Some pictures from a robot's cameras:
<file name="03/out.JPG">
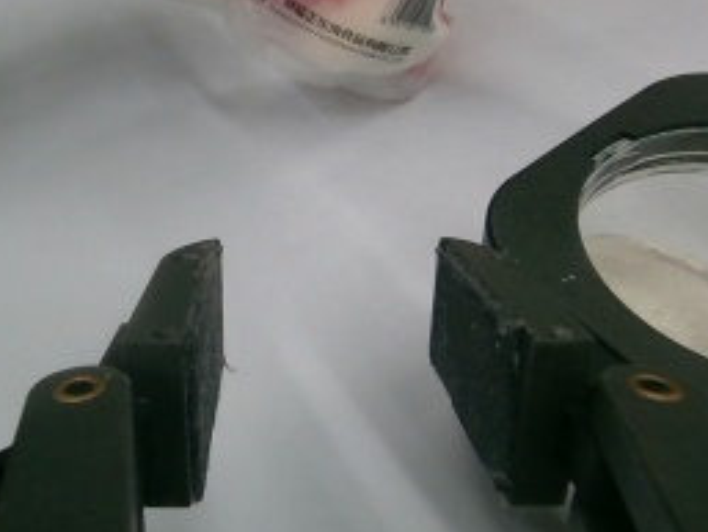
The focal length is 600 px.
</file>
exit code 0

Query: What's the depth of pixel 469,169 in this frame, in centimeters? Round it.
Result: The estimated depth of pixel 469,169 from the camera is 24 cm.
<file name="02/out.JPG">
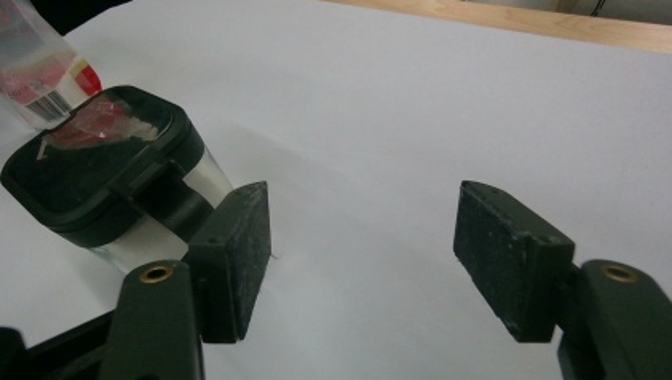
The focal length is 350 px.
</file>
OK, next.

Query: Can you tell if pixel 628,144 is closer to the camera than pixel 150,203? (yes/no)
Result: no
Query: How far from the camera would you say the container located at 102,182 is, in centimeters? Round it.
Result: The container located at 102,182 lies at roughly 14 cm from the camera.
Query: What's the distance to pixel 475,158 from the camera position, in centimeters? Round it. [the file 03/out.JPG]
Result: Looking through the camera, pixel 475,158 is about 24 cm away.
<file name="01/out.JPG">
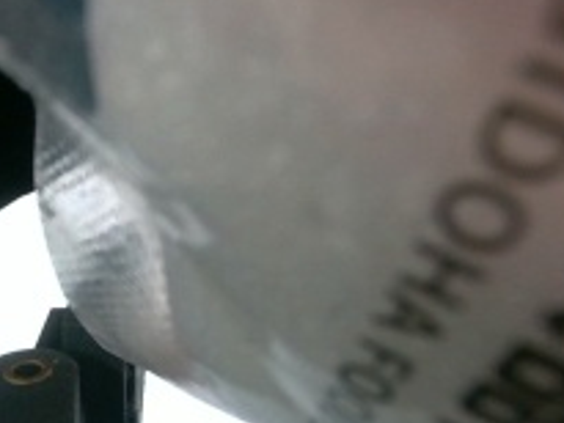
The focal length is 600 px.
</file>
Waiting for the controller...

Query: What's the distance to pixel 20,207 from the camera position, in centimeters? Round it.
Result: The image puts pixel 20,207 at a depth of 36 cm.
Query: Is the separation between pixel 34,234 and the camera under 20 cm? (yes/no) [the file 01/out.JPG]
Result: no
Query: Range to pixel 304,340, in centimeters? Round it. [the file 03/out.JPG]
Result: Along the camera's viewing axis, pixel 304,340 is 20 cm out.
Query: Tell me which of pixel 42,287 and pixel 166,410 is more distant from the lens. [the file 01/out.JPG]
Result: From the camera's viewpoint, the farther of pixel 42,287 and pixel 166,410 is pixel 42,287.
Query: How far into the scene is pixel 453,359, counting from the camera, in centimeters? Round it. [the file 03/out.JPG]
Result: The distance between the camera and pixel 453,359 comes out to 10 cm.
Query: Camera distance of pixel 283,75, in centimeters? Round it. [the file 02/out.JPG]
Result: Measured from the camera, pixel 283,75 is 32 cm away.
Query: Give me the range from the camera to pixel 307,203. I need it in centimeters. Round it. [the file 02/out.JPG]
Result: The scene depth at pixel 307,203 is 23 cm.
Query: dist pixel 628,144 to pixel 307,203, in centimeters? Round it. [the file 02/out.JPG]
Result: In the real scene, pixel 628,144 and pixel 307,203 are separated by 20 cm, point to point.
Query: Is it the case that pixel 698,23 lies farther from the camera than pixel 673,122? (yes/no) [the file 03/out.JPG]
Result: yes
